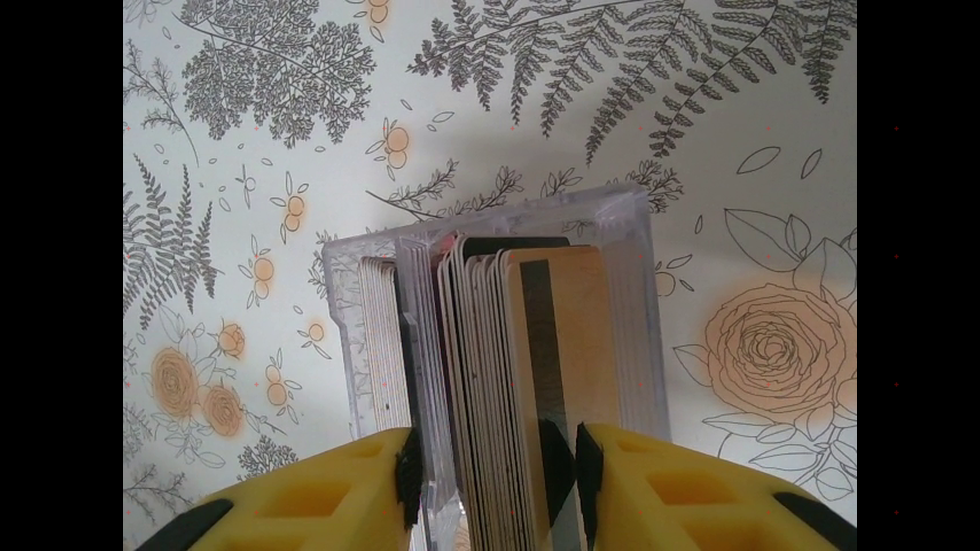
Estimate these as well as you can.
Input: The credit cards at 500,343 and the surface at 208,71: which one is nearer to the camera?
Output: the credit cards at 500,343
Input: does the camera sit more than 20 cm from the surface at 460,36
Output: no
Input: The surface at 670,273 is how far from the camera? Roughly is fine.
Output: 14 cm
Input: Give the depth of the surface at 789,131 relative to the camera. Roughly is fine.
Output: 13 cm
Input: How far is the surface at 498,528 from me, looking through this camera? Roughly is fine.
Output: 9 cm
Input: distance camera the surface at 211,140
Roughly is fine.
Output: 22 cm
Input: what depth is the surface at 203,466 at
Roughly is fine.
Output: 24 cm
